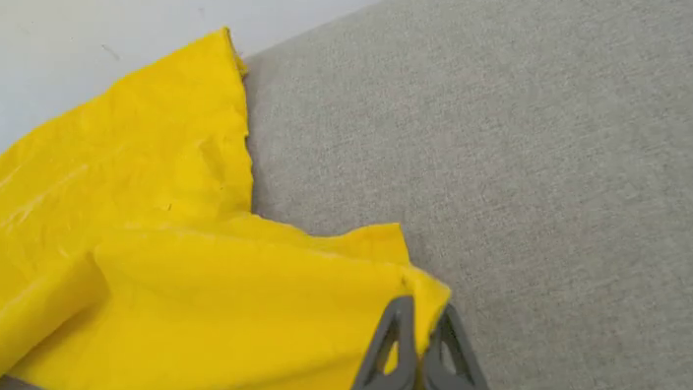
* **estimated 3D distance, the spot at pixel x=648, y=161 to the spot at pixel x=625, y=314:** 0.067 metres
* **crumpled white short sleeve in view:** no
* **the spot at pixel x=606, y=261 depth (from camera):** 0.156 metres
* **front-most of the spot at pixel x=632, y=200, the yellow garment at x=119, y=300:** the spot at pixel x=632, y=200
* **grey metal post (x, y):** no grey metal post in view
